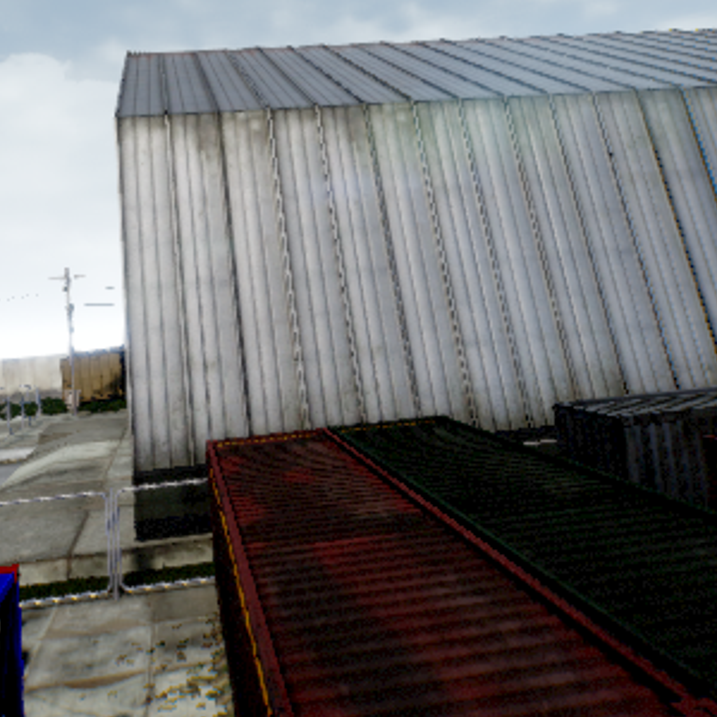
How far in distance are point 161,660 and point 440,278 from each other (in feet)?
39.3

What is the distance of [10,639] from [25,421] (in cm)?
4339

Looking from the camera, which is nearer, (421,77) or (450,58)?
(421,77)

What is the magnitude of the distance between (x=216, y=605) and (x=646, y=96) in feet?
63.0

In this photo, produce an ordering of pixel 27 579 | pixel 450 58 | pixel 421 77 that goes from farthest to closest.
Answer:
pixel 450 58 → pixel 421 77 → pixel 27 579

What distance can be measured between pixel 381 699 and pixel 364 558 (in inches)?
114

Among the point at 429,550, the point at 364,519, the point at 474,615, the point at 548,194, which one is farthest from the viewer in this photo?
the point at 548,194

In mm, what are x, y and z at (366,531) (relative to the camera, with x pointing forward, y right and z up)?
(9584, 32, -1942)

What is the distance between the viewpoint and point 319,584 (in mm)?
7940

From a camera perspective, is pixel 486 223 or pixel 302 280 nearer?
pixel 302 280

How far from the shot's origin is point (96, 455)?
30769mm

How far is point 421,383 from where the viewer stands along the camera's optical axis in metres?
20.7

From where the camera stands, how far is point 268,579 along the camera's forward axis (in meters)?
8.14

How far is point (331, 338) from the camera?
20349 millimetres

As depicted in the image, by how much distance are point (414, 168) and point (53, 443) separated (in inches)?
946

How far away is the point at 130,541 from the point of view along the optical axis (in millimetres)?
18585

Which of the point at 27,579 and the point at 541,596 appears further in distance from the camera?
the point at 27,579

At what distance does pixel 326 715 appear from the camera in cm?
553

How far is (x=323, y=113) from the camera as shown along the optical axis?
21.5 meters

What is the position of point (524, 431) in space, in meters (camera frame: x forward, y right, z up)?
(20.76, 4.08, -1.64)

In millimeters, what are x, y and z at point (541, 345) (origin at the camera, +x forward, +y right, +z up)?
(21557, 4784, 544)

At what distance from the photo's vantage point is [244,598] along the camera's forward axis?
8160 mm

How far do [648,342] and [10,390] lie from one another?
53.8 m
